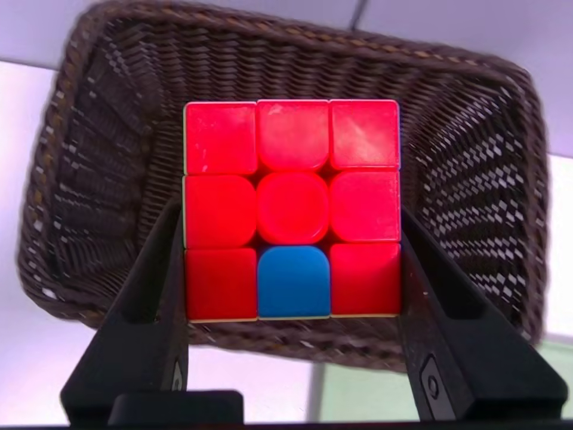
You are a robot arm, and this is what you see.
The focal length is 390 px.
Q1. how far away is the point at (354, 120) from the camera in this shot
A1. 0.108 metres, roughly.

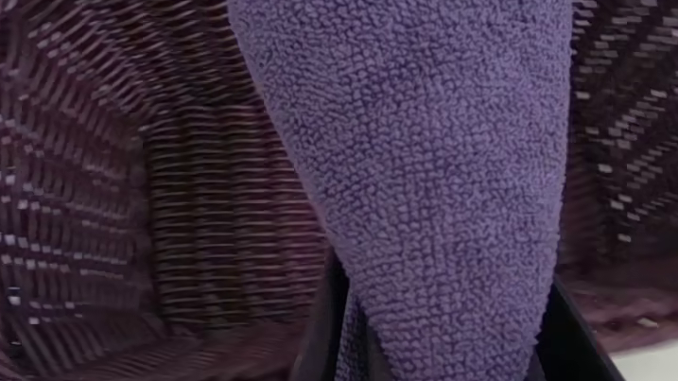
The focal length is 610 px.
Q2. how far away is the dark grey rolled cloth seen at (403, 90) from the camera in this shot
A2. 0.077 metres, roughly.

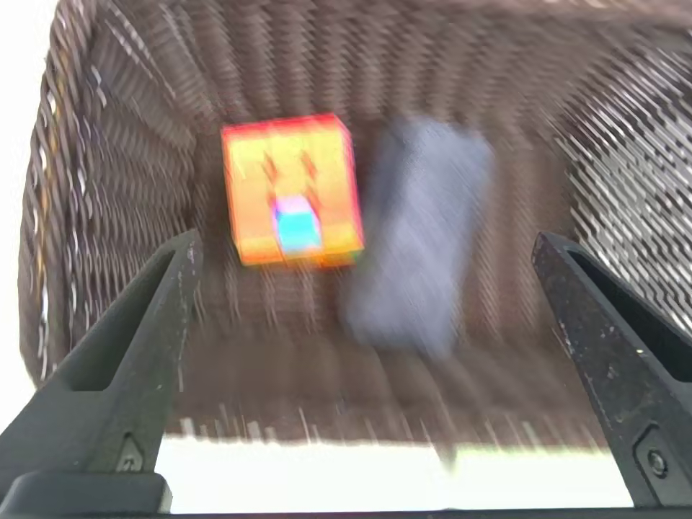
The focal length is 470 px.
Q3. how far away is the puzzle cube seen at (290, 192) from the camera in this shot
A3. 0.232 metres, roughly.

